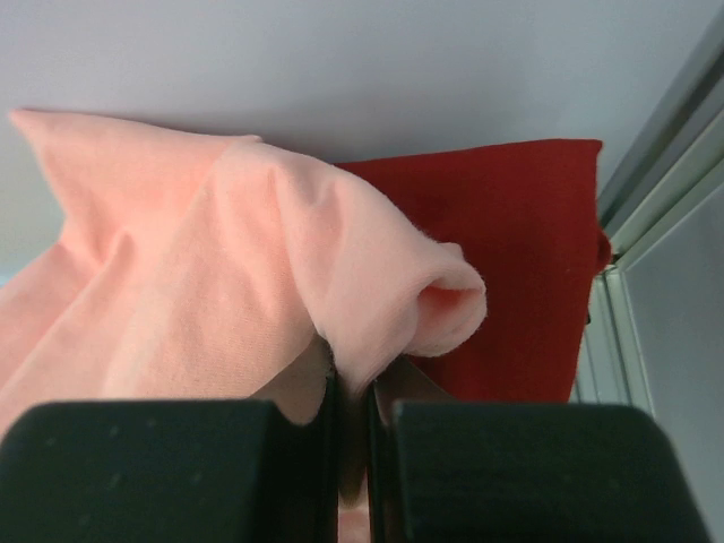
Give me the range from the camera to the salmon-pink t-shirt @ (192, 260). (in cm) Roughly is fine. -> Approximately 15cm
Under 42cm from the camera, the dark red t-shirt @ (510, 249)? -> Yes
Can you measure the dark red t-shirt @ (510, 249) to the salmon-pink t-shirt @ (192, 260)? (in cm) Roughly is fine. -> Approximately 12cm
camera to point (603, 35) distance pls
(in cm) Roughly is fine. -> Approximately 14cm
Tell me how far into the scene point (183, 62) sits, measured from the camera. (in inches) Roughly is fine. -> Approximately 6in
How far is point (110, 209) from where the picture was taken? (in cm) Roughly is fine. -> Approximately 19cm
